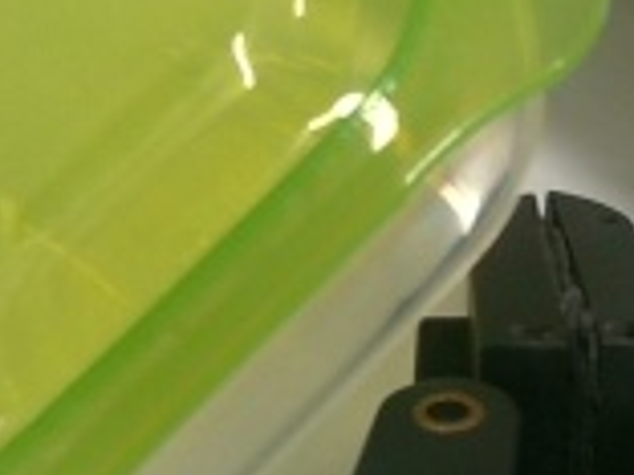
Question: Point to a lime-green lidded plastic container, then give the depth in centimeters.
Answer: (14, 176), 14.8 centimeters

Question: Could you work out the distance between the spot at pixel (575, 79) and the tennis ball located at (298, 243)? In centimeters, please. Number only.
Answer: Not in frame

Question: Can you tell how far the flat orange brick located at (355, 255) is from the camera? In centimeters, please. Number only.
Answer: Not in this picture

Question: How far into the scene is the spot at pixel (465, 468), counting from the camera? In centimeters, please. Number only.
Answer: 6.5

